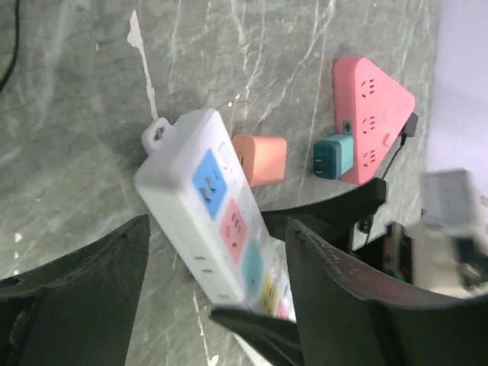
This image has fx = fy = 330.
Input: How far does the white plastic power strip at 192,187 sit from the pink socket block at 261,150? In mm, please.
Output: 97 millimeters
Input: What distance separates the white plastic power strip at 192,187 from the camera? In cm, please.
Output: 18.3 centimeters
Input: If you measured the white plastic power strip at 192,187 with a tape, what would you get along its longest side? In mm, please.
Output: 139 millimeters
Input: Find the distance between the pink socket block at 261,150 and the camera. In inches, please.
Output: 10.4 inches
